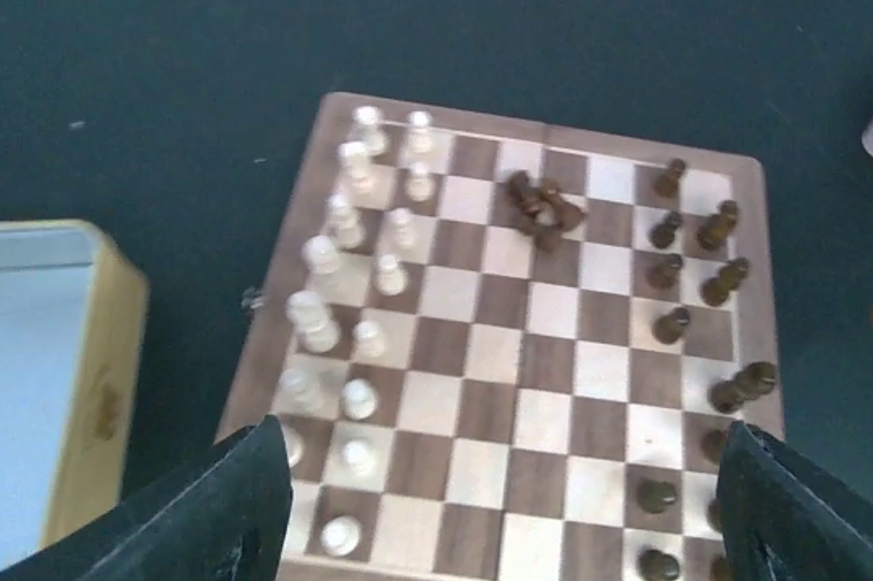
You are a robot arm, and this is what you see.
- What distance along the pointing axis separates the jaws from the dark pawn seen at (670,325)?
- 0.21 m
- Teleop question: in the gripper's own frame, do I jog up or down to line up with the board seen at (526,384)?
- down
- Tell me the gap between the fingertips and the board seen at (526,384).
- 0.24 m
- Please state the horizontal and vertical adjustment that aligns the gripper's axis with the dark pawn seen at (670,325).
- 0.08 m to the right and 0.11 m down
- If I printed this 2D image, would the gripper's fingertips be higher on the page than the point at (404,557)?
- yes
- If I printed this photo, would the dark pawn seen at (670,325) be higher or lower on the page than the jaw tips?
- higher
